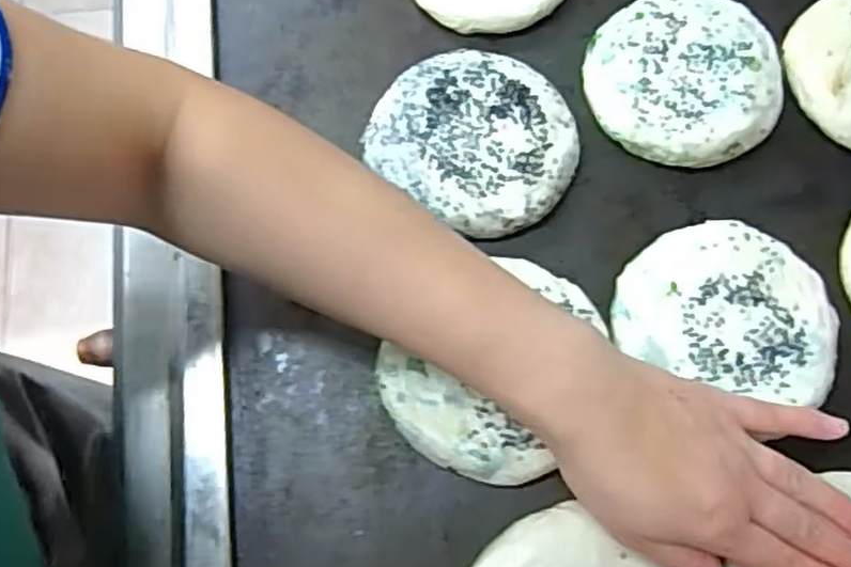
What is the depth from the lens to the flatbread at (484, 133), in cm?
45.8
